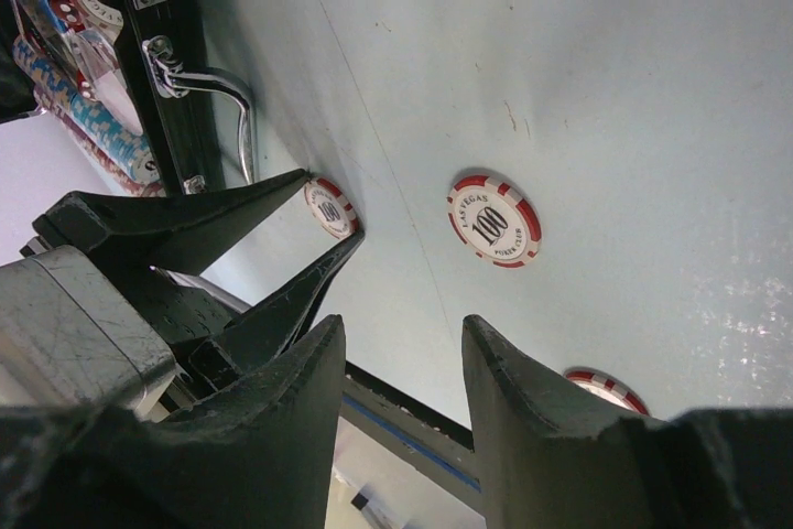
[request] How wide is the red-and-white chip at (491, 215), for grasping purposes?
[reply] 4.0 cm
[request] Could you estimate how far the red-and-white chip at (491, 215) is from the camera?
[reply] 17.5 cm
